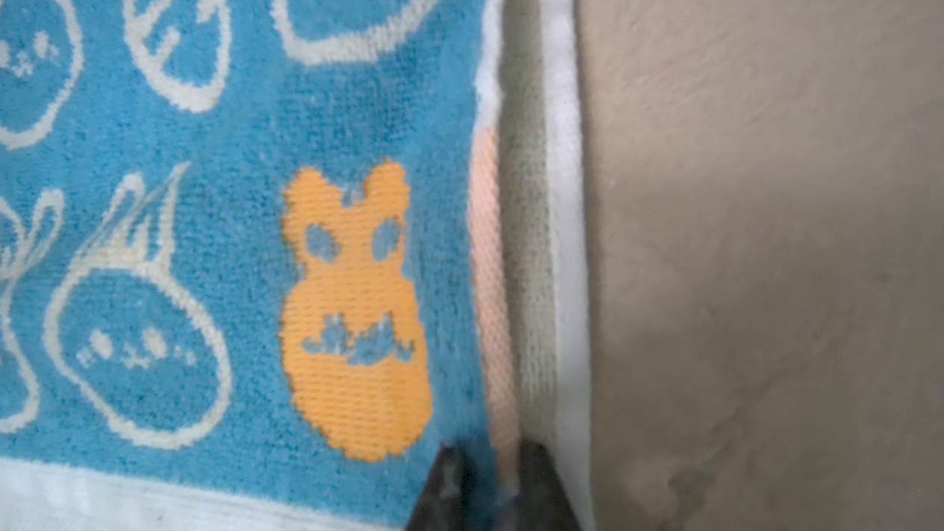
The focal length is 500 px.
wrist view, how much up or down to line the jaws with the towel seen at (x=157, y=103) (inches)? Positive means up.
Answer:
2.0
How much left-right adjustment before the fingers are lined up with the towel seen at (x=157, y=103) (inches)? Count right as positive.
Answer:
-3.2
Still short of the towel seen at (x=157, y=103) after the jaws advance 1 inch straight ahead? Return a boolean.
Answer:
true
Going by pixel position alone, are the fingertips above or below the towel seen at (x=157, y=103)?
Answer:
below
